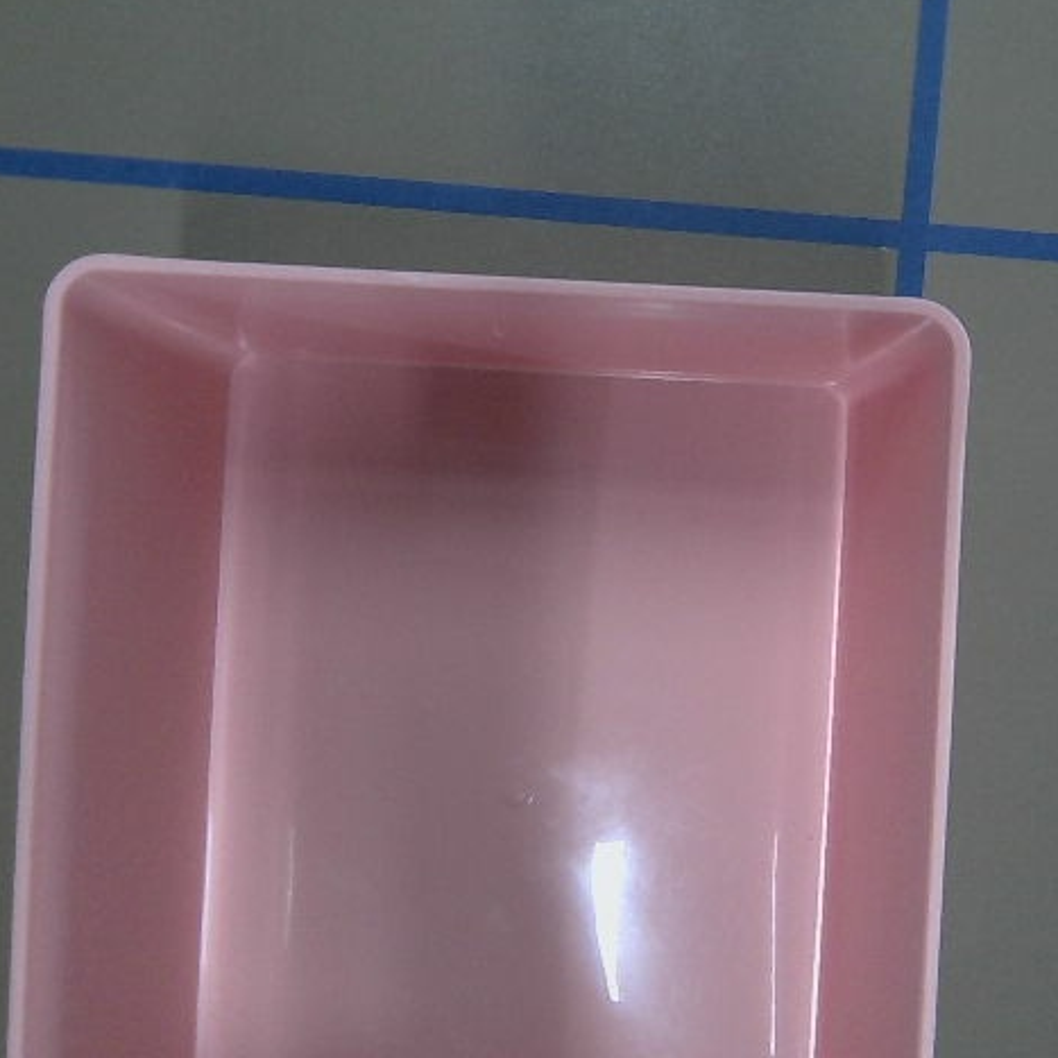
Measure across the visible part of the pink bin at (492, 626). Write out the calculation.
Actual size ≈ 24.6 cm
Opposite edges: (29, 654), (947, 703)
Size in pixels = √((947 − 29)² + (703 − 654)²) = 919 px
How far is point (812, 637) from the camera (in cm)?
38.0
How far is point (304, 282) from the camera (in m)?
0.28
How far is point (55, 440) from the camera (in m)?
0.28
